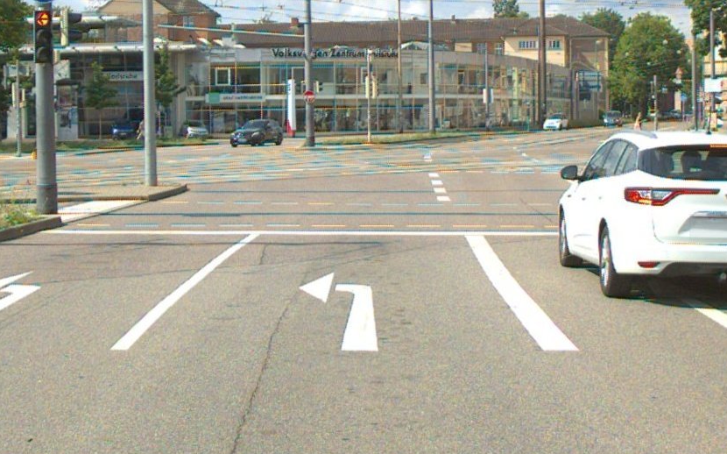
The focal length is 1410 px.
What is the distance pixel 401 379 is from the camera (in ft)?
27.6

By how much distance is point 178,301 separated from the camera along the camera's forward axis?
11905mm

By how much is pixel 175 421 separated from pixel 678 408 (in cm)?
268

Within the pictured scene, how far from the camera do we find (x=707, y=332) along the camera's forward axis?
10558 mm

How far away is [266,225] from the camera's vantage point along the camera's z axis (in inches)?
813

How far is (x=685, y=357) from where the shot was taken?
9495 mm

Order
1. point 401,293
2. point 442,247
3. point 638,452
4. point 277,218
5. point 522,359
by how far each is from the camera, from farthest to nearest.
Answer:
1. point 277,218
2. point 442,247
3. point 401,293
4. point 522,359
5. point 638,452

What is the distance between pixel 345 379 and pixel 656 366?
6.54 feet

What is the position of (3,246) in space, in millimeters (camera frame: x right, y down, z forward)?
(-4278, 222, 16782)

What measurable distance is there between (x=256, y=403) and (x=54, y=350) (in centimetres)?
216

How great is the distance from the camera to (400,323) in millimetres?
10796

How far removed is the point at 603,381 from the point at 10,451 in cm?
358

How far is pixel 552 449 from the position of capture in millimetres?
6771

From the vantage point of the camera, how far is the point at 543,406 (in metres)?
7.72

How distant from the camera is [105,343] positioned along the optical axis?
9642mm

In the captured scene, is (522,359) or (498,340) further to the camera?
(498,340)

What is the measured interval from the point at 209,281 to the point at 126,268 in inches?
58.1

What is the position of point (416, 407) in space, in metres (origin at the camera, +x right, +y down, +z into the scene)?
(0.29, 0.93, 7.77)

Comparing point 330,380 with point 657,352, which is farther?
point 657,352

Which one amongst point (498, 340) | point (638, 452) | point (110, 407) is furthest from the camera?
point (498, 340)

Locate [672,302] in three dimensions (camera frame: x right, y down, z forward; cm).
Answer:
(262, 61, 1217)

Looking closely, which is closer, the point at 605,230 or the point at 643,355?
the point at 643,355

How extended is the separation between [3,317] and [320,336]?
261cm
